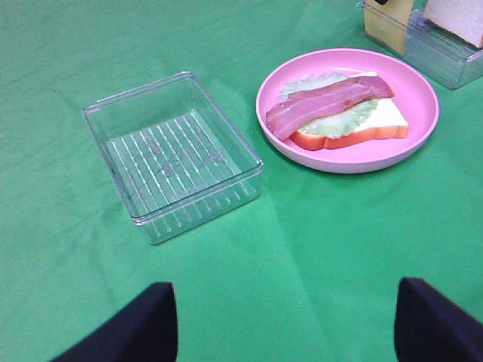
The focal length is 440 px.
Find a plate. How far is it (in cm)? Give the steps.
Position in the image: (415, 98)
Edges: (256, 110), (438, 110)
Apparent span = 438 − 256 = 182 px
Actual span ≈ 20.7 cm
Distance from the camera = focal length × actual span ÷ apparent span = 440 × 20.7 ÷ 182 = 50.0 cm
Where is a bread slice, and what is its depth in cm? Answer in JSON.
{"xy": [469, 18], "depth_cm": 61.5}
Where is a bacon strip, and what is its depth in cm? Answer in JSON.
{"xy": [304, 106], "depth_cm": 51.0}
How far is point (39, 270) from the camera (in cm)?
41.5
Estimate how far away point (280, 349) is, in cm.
35.8
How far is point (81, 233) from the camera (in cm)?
44.1
